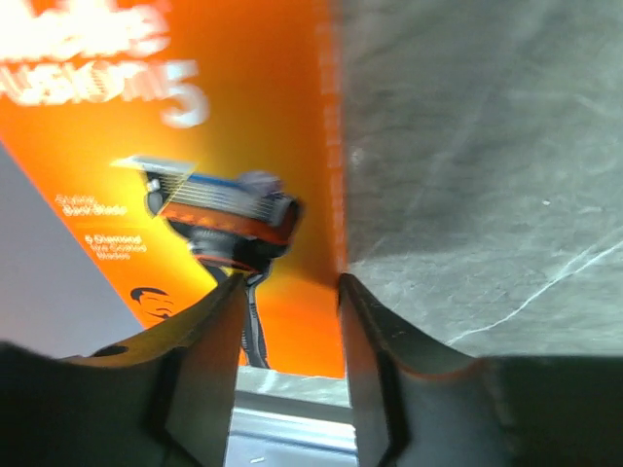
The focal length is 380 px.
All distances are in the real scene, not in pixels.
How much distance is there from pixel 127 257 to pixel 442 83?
12.5 centimetres

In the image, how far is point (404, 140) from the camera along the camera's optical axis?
115mm

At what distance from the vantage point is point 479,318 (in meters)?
0.172

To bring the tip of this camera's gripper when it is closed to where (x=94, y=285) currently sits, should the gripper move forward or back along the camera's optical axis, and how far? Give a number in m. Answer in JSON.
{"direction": "forward", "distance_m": 0.038}

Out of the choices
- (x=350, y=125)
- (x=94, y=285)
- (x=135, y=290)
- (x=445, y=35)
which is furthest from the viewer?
(x=94, y=285)

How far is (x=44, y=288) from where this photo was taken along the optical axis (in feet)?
0.577

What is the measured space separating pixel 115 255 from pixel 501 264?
0.487 ft

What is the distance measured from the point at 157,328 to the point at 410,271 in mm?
103

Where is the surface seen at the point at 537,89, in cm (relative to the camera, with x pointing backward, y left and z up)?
(-9.8, -5.9, 3.8)

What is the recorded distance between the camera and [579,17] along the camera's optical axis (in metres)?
0.085

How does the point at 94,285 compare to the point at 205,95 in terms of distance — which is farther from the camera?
the point at 94,285

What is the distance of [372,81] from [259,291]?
8.8 cm

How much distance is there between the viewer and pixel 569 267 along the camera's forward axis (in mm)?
139

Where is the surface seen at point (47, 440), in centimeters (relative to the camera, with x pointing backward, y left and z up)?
(-3.9, 2.7, -2.1)

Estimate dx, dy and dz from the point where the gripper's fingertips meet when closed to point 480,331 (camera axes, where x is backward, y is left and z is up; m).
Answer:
(-0.029, -0.086, -0.027)

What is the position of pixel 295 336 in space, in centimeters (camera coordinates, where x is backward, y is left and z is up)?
(-16.9, 0.7, -4.5)

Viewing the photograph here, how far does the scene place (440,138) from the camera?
0.112 meters

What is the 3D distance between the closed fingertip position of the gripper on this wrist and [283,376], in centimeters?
13.4

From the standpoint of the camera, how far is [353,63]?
101 millimetres

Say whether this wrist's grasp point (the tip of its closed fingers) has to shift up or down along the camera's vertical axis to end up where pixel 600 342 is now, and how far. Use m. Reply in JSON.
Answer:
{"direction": "down", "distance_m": 0.030}

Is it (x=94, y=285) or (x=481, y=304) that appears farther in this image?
(x=94, y=285)

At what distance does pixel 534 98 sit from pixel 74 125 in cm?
12.9

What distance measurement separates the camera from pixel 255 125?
4.18 inches

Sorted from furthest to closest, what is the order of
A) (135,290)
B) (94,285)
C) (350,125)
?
1. (94,285)
2. (135,290)
3. (350,125)

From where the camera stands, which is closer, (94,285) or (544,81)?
(544,81)

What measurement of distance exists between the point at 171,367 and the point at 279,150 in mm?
68

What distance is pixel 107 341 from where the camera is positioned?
21.2cm
